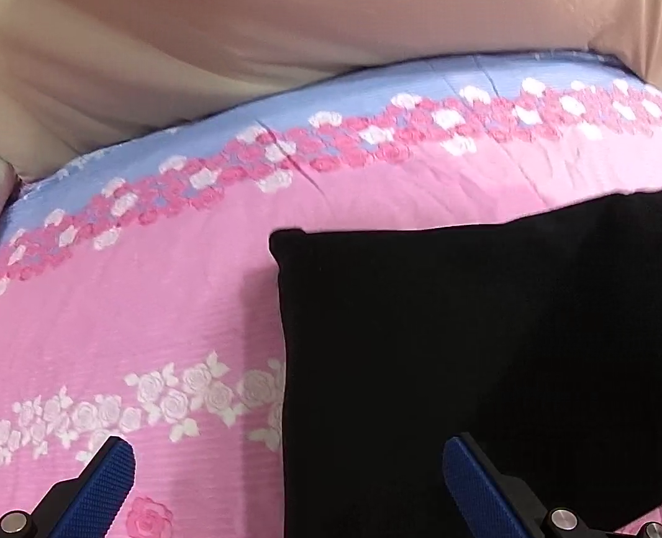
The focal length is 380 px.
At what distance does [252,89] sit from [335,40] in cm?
13.2

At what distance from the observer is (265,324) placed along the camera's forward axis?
26.5 centimetres

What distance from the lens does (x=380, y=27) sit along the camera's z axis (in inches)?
15.33

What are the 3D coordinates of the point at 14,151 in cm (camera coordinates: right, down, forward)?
(-48.6, -21.6, 43.9)

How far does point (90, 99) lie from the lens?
1.355ft

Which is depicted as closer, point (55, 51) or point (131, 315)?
point (131, 315)

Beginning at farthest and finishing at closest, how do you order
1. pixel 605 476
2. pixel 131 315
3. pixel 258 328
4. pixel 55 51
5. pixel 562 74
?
1. pixel 562 74
2. pixel 55 51
3. pixel 131 315
4. pixel 258 328
5. pixel 605 476

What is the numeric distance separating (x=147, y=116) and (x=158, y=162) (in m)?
0.098

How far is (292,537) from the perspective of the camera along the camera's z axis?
153 mm

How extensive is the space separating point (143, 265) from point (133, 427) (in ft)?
0.519

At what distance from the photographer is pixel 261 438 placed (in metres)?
0.213

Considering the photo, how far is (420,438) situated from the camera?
16.6cm

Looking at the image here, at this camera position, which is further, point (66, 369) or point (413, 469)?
point (66, 369)

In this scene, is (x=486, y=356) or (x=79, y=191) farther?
(x=79, y=191)

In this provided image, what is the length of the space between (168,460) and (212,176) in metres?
0.294

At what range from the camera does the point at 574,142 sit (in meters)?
0.355

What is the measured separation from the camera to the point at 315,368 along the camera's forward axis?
21.1 centimetres

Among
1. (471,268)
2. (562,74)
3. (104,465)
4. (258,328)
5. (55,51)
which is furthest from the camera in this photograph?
(562,74)

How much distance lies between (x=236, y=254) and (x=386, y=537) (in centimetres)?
24.2

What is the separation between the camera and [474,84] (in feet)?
1.444

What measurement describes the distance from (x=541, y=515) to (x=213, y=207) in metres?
0.357

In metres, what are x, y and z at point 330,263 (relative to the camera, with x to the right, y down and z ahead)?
(0.000, -0.003, 0.249)

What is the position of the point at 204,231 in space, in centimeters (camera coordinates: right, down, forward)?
(-11.5, -3.7, 34.1)
